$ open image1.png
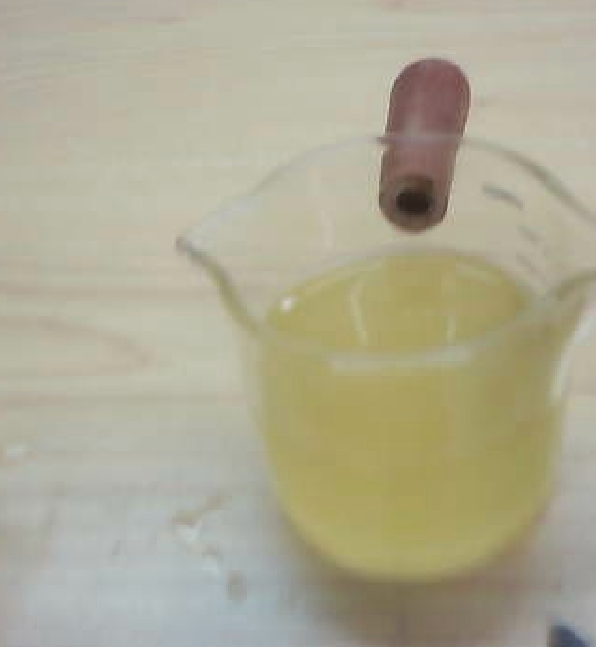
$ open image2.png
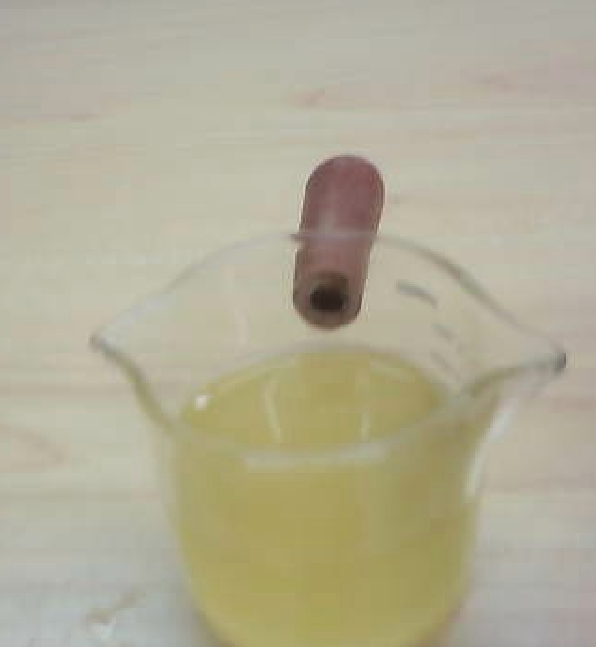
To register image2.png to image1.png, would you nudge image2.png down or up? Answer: up
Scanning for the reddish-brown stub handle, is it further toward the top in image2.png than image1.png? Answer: no
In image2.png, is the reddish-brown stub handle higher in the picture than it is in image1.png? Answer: no
